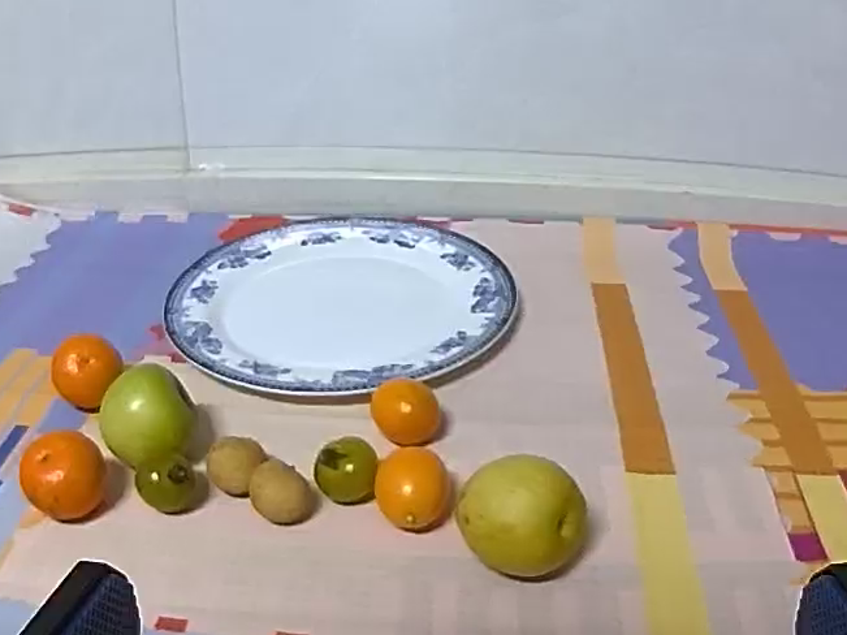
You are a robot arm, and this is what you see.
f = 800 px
If a banner gradually covered the image from the bottom up, which of the green apple or the yellow-green pear would be hidden first? -> the yellow-green pear
If a caption for this image read 'the yellow-green pear is on the left, the green apple is on the right', would the caption contain an error? -> yes
To move the green apple closer to the middle of the picture, which way would it have to go, right or left? -> right
